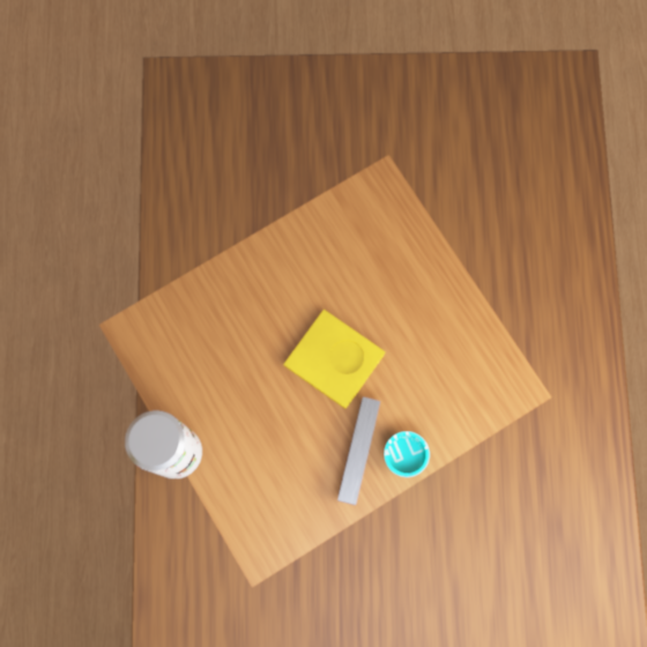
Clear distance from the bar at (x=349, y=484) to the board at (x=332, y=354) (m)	0.008 meters
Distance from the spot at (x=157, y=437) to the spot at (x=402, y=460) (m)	0.261 meters
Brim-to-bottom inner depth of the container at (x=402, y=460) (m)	0.024 meters
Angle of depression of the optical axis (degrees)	78 deg
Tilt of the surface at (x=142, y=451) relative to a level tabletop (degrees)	0 deg
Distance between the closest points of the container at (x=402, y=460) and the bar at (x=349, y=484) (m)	0.015 meters
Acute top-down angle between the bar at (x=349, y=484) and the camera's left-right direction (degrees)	76 deg
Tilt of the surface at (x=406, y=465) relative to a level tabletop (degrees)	0 deg
